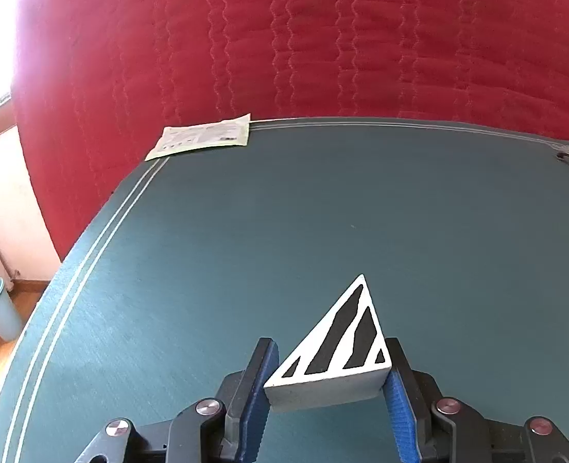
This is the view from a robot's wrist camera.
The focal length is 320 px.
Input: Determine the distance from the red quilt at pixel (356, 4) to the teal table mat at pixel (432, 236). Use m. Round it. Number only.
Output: 0.40
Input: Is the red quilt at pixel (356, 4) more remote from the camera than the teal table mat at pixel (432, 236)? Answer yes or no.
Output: Yes.
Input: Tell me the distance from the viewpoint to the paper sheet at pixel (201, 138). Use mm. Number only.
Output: 430
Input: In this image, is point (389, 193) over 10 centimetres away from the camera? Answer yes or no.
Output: Yes.
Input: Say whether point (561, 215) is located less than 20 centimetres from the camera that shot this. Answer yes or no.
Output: No.
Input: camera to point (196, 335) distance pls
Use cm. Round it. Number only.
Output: 18
